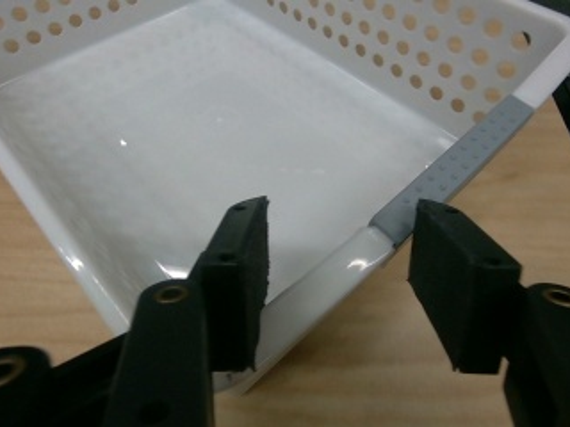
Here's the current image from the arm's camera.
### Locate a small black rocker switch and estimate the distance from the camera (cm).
I can't tell, because I don't see any small black rocker switch.

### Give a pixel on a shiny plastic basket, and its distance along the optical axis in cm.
(193, 134), 24.0 centimetres

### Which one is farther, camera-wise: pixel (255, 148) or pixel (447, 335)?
Pixel (255, 148) is more distant.

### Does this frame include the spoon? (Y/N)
N

